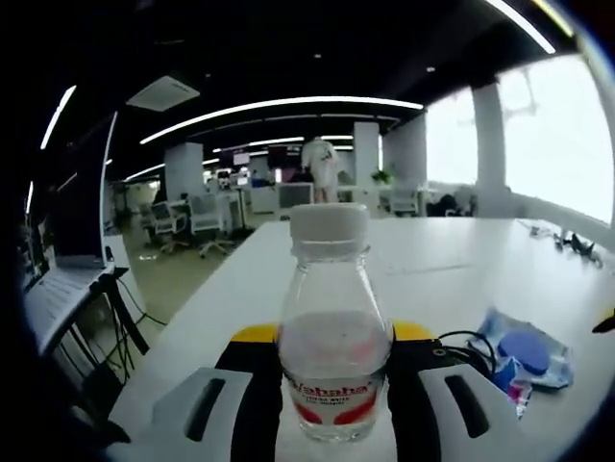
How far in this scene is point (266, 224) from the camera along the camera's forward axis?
987mm

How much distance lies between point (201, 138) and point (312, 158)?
4.232m

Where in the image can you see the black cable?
[488,350]

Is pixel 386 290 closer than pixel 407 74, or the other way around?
pixel 386 290

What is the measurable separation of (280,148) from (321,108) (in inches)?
90.17

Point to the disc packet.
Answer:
[528, 354]

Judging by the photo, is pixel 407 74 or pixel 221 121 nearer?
pixel 407 74

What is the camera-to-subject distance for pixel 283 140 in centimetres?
500.0

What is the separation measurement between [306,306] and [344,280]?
1.8cm

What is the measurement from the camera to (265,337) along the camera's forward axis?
87mm

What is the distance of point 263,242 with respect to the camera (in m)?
0.738

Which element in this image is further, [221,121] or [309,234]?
[221,121]

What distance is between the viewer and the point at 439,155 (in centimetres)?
343.7

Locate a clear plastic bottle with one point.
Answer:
(332,332)

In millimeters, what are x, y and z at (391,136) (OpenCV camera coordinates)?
(1968, -3128, 5555)

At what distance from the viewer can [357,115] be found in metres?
4.501

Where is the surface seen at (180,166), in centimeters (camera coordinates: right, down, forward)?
(-380.4, -180.4, 399.0)

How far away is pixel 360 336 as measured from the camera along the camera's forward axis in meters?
0.072

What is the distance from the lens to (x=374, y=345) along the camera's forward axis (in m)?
0.073

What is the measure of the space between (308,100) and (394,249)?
384.0cm
